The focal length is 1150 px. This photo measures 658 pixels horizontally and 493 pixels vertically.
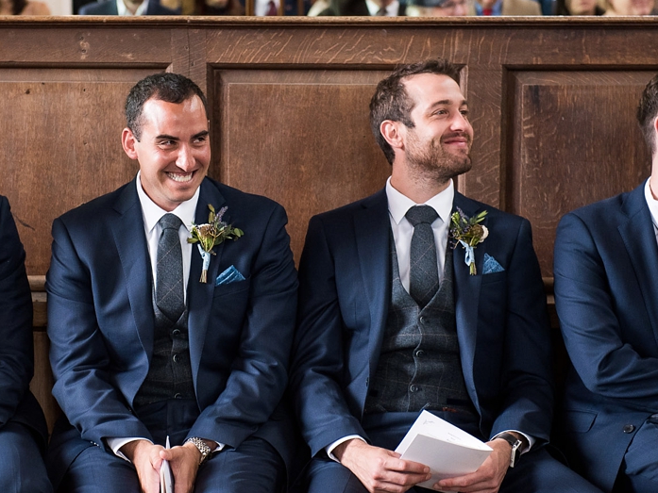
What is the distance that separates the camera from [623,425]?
3109 millimetres

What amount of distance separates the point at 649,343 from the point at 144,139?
1470mm

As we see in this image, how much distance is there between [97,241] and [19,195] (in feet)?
1.65

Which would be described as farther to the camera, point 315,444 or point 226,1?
point 226,1

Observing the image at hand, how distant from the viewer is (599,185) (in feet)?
11.8

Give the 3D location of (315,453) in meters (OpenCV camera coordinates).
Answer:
(-0.04, 0.54, 3.02)

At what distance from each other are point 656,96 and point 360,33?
0.87m

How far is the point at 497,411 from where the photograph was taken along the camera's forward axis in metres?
3.25

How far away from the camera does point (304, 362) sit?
3.20 meters

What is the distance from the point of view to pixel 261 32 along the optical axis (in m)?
3.47

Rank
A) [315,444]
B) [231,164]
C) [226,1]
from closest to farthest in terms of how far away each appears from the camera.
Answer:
[315,444] → [231,164] → [226,1]

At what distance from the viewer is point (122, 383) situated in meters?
3.10

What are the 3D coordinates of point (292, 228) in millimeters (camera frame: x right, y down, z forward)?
(-115, -56, 3584)

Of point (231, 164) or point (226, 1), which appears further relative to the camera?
point (226, 1)

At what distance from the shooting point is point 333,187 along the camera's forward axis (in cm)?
357

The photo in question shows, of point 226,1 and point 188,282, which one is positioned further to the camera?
point 226,1

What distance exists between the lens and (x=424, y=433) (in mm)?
2721

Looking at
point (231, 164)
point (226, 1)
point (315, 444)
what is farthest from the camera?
point (226, 1)

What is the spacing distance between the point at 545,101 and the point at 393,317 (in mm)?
873

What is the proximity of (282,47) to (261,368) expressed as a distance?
3.30 feet

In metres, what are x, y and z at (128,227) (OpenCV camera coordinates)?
(-0.55, -0.05, 3.16)

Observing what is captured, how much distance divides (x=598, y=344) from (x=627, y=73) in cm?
93

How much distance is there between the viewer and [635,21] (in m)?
3.51
